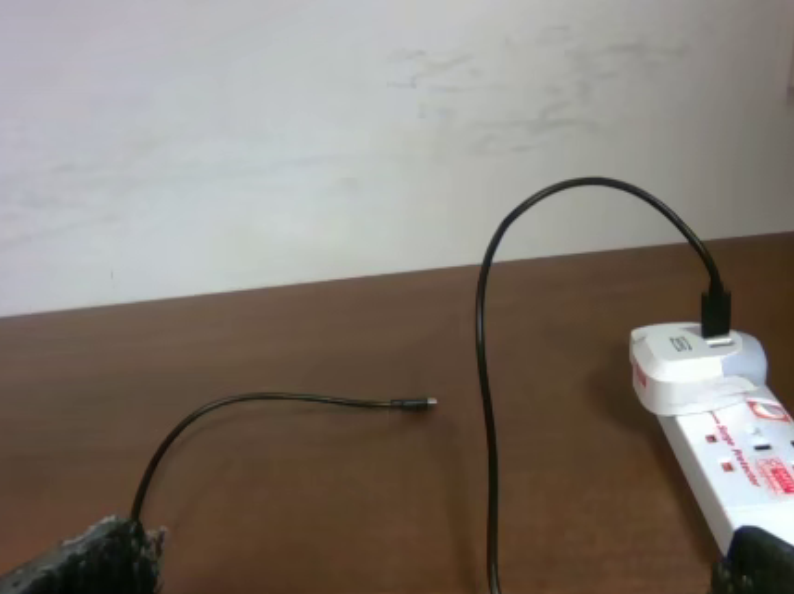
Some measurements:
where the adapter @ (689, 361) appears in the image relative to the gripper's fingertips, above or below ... above
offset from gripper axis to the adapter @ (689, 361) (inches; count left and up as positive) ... [-5.4, -3.2]
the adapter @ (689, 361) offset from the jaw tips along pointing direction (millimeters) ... 224
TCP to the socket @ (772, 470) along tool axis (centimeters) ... 17.0
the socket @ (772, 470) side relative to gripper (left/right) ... right
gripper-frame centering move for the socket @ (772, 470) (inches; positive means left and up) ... [-6.4, -4.5]
